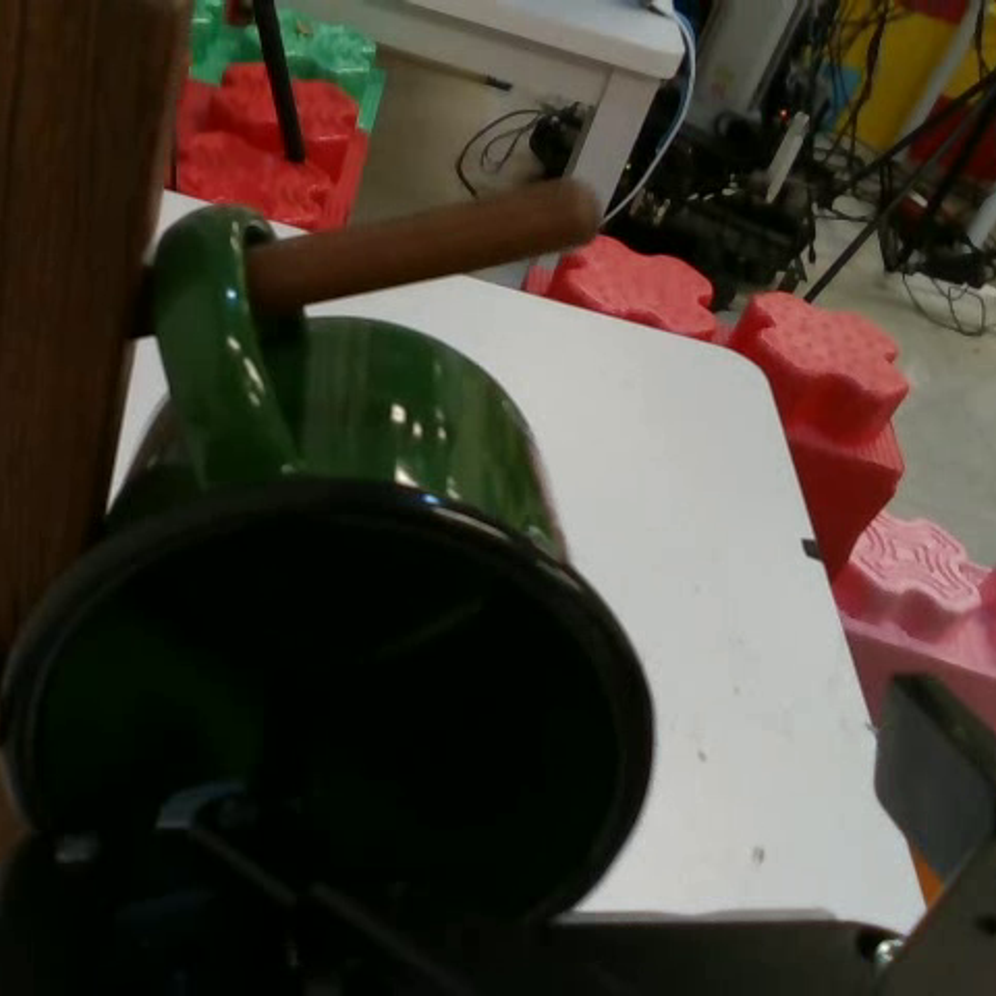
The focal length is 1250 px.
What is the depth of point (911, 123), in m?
3.057
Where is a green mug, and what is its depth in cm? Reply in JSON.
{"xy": [461, 694], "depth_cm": 20.8}
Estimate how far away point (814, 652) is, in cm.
59.8
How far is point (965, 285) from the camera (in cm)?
253.3
